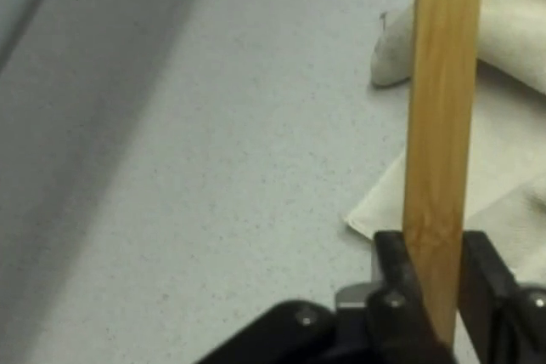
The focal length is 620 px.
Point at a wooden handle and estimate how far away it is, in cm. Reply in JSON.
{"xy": [458, 19], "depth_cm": 15.2}
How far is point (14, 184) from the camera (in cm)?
47.0
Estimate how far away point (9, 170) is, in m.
0.465
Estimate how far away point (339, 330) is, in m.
0.125
